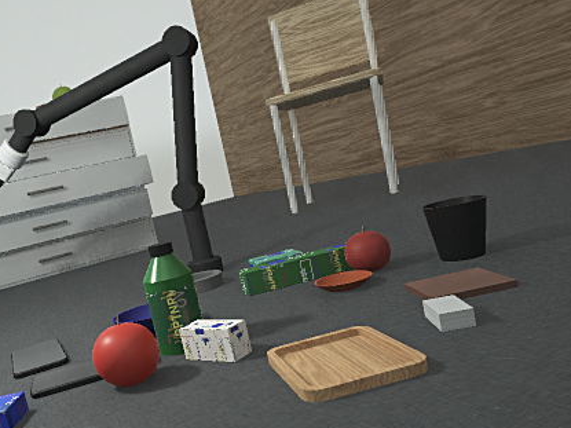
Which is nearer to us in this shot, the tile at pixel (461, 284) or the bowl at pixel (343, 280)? The tile
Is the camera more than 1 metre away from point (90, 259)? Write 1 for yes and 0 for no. 1
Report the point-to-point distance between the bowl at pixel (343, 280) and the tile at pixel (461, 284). About 0.204 metres
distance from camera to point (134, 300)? About 1.106 metres
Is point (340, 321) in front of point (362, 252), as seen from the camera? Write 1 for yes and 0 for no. 1
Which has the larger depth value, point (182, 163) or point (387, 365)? Point (182, 163)
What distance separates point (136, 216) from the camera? About 2.086 metres
